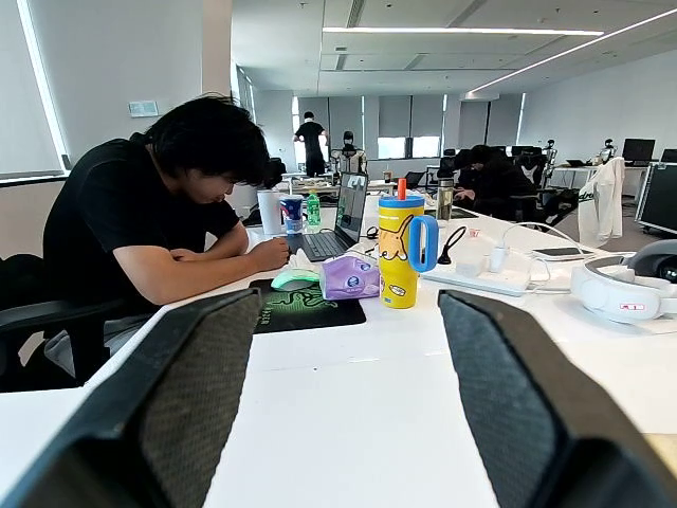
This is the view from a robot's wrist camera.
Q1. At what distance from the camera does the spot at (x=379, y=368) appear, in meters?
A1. 0.441 m

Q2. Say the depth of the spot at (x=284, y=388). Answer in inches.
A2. 16.0 in

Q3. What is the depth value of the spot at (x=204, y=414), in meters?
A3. 0.068 m

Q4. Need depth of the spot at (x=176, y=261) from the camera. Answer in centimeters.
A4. 70.1 cm

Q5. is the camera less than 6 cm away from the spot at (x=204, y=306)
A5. no

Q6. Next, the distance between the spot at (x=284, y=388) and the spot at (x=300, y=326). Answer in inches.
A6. 6.5 in

